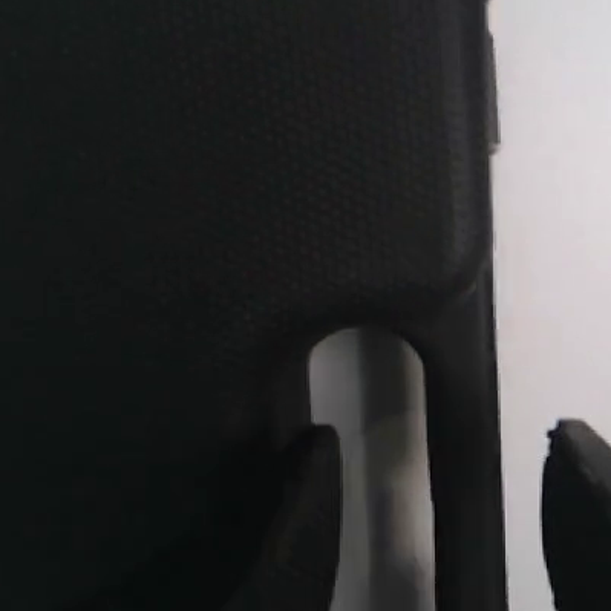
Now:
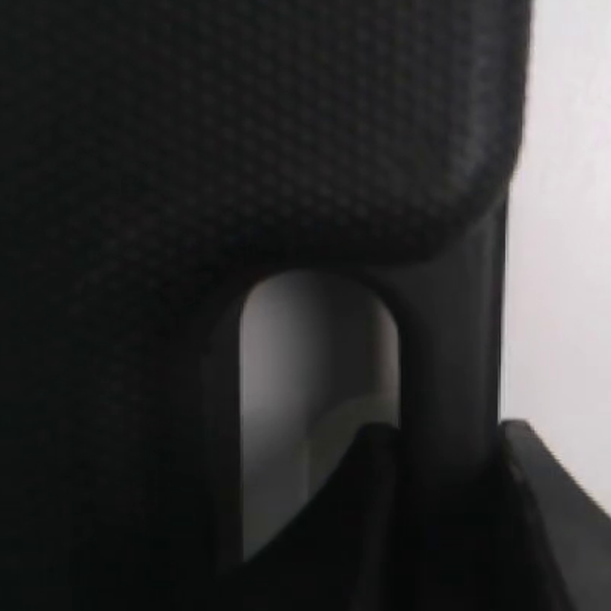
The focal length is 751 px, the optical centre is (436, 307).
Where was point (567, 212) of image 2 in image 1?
out of view
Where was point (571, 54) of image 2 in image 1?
out of view
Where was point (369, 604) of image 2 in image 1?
on the gripper
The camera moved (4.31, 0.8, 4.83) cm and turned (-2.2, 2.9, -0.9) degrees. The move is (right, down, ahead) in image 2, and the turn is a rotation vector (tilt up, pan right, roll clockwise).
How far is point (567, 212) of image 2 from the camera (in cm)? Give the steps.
Same point in image 1: out of view, so can't triangulate
Estimated depth ≈ 13.3 cm
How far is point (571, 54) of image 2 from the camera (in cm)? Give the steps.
Same point in image 1: out of view, so can't triangulate
Estimated depth ≈ 12.8 cm
